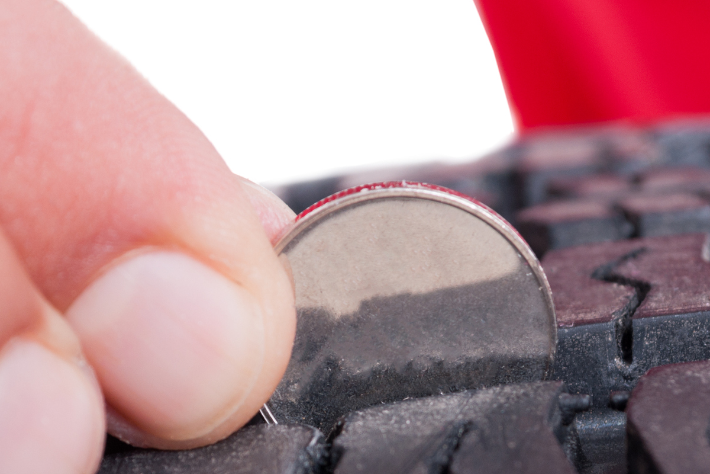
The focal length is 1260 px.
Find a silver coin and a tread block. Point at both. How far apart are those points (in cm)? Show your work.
Silver coin: at (408, 301), depth ≈ 11.2 cm
Tread block: at (637, 308), depth ≈ 11.9 cm
Difference in the image plane ≈ 2.2 cm
Depth difference = 11.9 − 11.2 = 0.7 cm
Distance = √(difference in the image plane² + depth difference²) = √(2.2² + 0.7²) = 2.3 cm
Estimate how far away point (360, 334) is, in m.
0.113
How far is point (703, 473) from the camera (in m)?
0.089
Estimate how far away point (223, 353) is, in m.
0.099
